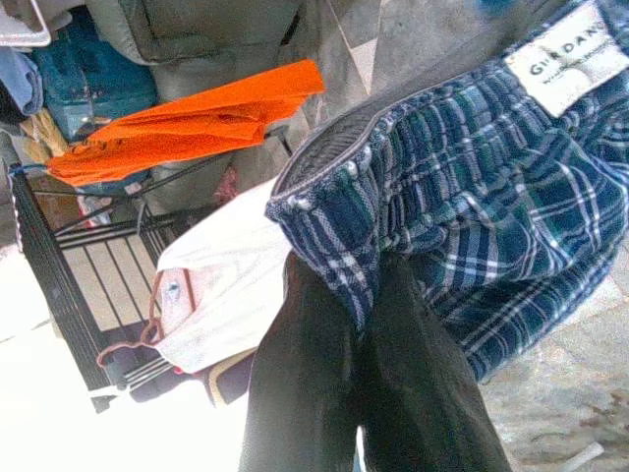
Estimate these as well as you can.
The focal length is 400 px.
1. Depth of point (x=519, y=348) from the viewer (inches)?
4.2 inches.
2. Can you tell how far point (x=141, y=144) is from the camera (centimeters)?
81.3 centimeters.
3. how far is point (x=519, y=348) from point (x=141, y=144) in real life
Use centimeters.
84.8 centimeters.
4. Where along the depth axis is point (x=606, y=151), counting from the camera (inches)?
5.1 inches.
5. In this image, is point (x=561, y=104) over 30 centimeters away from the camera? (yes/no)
No.
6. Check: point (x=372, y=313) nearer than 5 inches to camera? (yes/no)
Yes.
